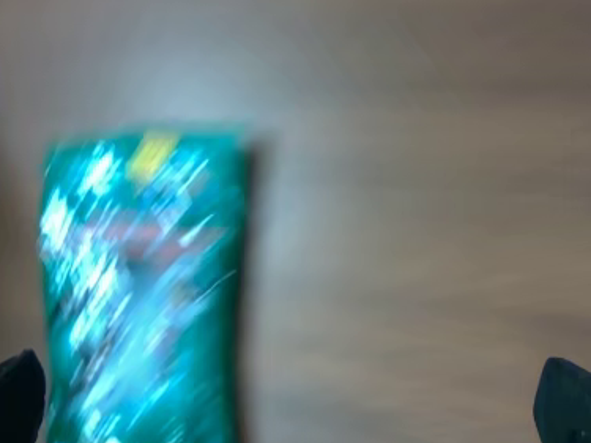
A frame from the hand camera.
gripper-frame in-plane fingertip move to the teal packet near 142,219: Left: 8 cm and down: 6 cm.
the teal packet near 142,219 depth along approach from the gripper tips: 18 cm.
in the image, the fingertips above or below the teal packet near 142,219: Below.
